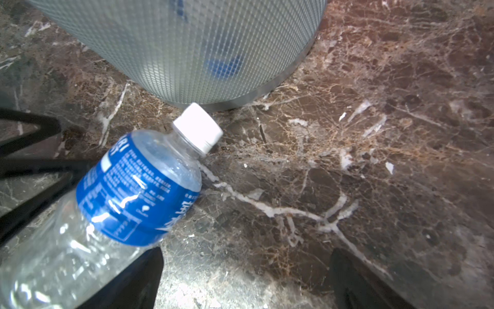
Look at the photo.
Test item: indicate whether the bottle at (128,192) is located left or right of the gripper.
The bottle at (128,192)? left.

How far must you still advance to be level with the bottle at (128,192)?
1.6 centimeters or so.

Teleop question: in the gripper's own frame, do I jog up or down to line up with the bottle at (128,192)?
Go up.

